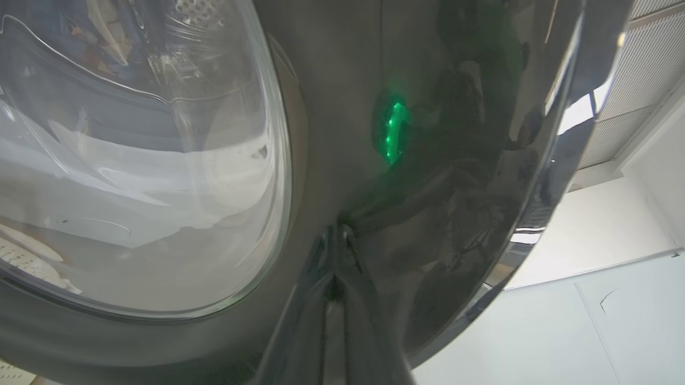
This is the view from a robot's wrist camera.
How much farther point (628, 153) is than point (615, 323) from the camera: 1.08 meters.
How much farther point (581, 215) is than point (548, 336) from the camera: 0.91 meters.
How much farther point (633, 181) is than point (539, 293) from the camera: 0.91 meters.
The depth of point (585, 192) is 2.13 meters.
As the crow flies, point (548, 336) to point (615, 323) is 0.28 meters.
